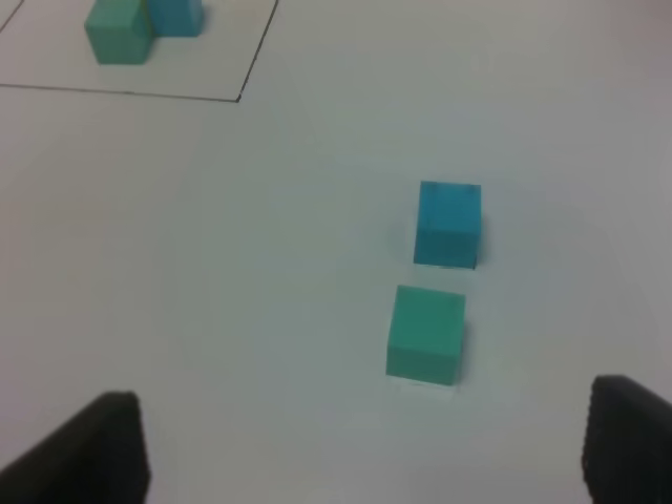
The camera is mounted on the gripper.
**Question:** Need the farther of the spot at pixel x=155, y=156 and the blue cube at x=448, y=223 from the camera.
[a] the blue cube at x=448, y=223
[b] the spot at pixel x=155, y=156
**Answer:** [b]

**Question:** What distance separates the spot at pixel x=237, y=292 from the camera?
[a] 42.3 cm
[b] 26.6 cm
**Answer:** [a]

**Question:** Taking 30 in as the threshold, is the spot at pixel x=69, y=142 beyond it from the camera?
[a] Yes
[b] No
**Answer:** [b]

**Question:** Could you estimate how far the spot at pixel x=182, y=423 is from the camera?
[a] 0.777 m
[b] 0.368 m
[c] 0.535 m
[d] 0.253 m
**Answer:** [b]

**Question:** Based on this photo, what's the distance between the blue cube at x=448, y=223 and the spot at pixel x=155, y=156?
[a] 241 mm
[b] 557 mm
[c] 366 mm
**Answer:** [a]

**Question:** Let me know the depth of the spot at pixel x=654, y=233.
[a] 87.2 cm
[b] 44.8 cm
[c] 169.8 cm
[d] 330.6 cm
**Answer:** [b]

